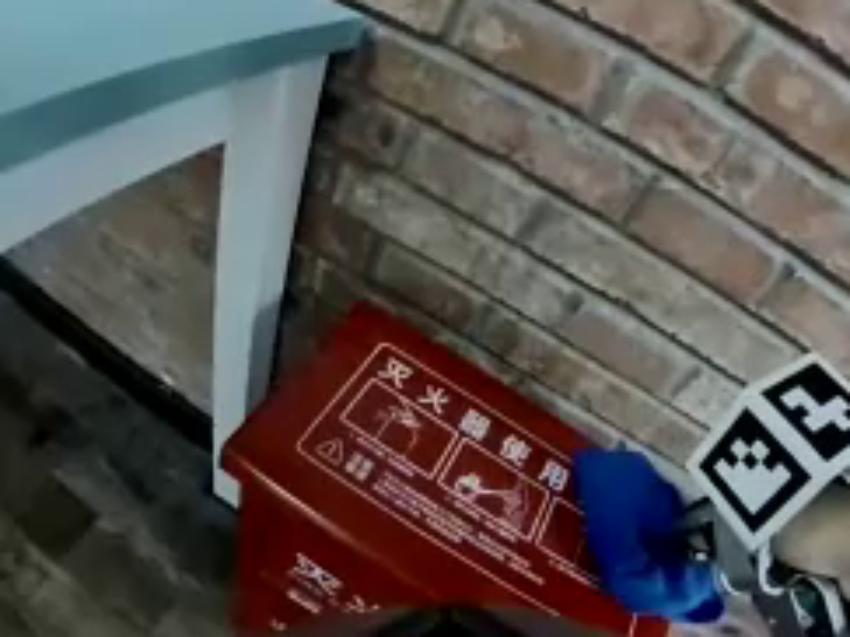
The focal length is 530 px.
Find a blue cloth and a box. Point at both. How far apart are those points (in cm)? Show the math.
Blue cloth: at (638, 540), depth ≈ 37.2 cm
Box: at (397, 477), depth ≈ 37.7 cm
Gap across the image ≈ 18.6 cm
Depth gap = 37.7 - 37.2 = 0.5 cm
Distance = √(gap across the image² + depth gap²) = √(18.6² + 0.5²) = 18.6 cm
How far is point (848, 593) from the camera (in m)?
0.246
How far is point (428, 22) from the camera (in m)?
0.350
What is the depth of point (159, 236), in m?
0.618
